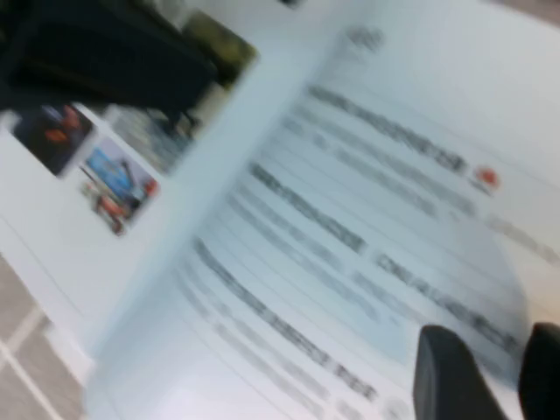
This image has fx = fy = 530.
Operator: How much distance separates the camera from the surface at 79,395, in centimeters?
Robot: 21.5 cm.
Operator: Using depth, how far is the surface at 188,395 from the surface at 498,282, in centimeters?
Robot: 10.6 cm.
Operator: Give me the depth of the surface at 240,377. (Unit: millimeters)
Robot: 173 mm.
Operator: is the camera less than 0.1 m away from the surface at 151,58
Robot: No.
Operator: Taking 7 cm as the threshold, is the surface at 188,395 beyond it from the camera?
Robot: Yes.
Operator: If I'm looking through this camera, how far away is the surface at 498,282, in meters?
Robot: 0.145 m.
